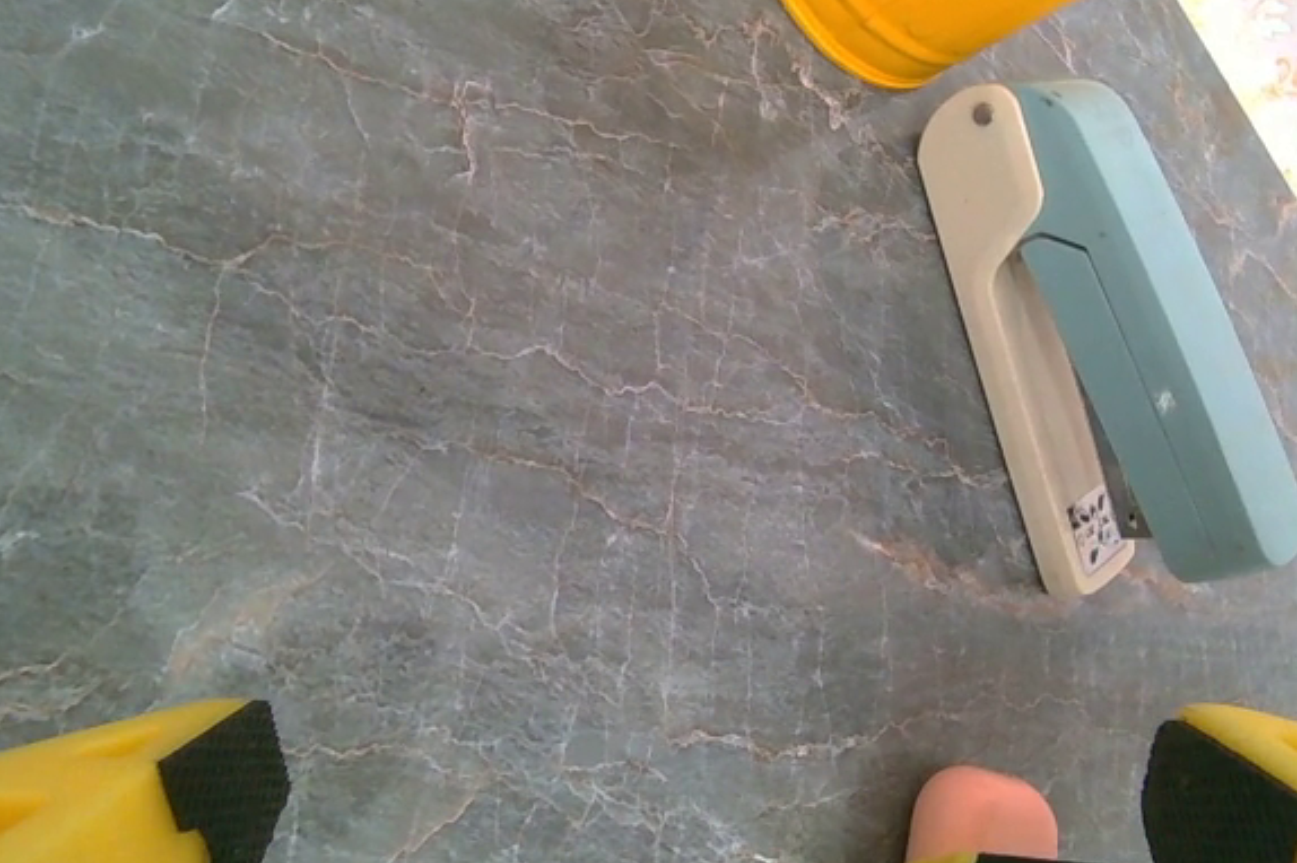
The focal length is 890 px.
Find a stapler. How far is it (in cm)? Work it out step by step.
Pixel: (1133, 423)
Edge pixels: (1031, 83), (1185, 580)
Span in the image = √((1185 − 1031)² + (580 − 83)²) = 520 px
Real span ≈ 13.9 cm
Distance from the camera = focal length × real span / span in the image = 890 × 13.9 / 520 = 23.8 cm
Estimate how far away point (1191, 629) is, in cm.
32.5
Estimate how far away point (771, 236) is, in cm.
22.3
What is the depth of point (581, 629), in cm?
17.8
